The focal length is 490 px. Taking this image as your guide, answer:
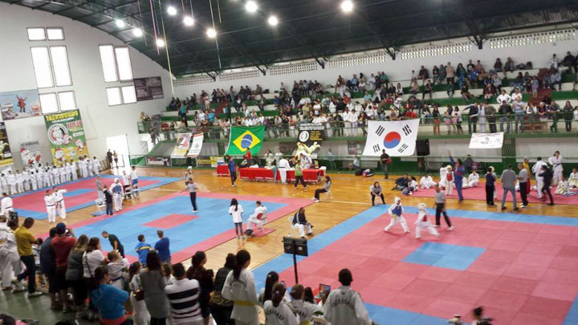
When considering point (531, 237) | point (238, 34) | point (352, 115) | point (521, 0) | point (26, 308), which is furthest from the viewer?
point (238, 34)

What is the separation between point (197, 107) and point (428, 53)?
2062 centimetres

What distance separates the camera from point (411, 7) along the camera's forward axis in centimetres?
2650

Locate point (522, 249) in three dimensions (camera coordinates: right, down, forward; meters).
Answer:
(6.58, 2.47, 13.91)

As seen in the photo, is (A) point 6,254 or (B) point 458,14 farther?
(B) point 458,14

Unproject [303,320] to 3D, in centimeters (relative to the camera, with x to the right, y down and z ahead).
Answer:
(19, 217, 675)

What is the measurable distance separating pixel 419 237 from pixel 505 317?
217 inches

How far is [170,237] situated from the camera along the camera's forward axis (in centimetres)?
1883

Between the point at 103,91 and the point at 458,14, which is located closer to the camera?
the point at 458,14

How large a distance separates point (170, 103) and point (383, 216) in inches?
1248

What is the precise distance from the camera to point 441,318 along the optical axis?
1047 centimetres

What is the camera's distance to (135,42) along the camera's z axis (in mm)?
41094

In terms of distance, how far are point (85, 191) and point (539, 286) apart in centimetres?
2713

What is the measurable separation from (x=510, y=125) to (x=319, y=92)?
566 inches

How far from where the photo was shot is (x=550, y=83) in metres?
24.8

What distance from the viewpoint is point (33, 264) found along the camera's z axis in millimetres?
10695

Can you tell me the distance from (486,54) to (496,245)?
1721 centimetres

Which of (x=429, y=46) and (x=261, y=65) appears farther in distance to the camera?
(x=261, y=65)

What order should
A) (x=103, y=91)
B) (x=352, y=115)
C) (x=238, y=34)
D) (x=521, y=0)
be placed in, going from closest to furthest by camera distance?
(x=521, y=0), (x=352, y=115), (x=238, y=34), (x=103, y=91)

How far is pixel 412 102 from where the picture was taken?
27.7 m

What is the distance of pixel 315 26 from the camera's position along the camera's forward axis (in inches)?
1211

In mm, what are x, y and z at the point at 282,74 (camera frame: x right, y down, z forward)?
(-525, -6789, 37906)

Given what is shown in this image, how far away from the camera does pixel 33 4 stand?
34938 millimetres
